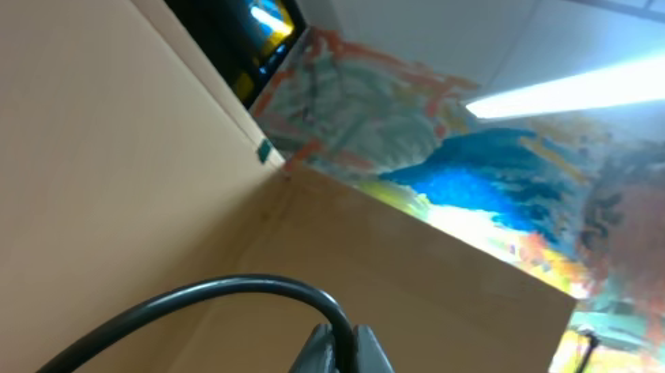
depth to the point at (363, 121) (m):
2.8
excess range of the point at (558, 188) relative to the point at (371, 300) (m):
1.4
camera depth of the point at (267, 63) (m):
3.2
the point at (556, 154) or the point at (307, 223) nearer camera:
point at (307, 223)
